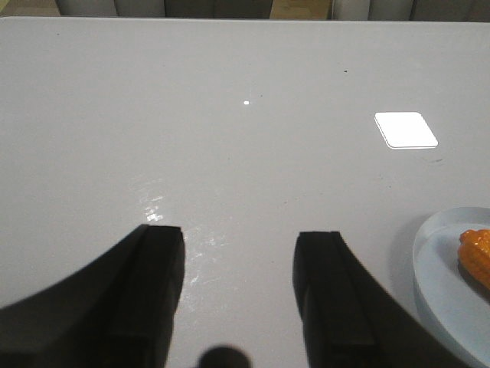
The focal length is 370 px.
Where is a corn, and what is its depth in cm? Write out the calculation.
Pixel: (473, 251)
Opposite edges: (473, 230), (473, 277)
Span in pixels = 277 − 230 = 47 px
Actual span ≈ 4.4 cm
Distance from the camera = focal length × actual span ÷ span in pixels = 370 × 4.4 ÷ 47 = 34.6 cm
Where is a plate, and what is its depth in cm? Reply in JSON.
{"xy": [453, 307], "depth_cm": 35.5}
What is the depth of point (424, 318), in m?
0.347
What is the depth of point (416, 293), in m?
0.358
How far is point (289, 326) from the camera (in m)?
0.337
